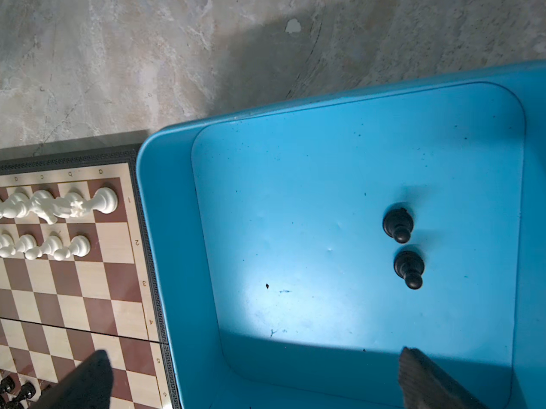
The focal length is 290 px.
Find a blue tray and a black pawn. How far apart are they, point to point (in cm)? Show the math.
Blue tray: pixel (272, 187), depth ≈ 18.6 cm
Black pawn: pixel (409, 266), depth ≈ 16.0 cm
Gap across the image ≈ 8.4 cm
Depth gap = 18.6 - 16.0 = 2.6 cm
Distance = √(gap across the image² + depth gap²) = √(8.4² + 2.6²) = 8.8 cm
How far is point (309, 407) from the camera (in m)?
0.199
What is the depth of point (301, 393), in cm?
21.0
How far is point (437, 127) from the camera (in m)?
0.150
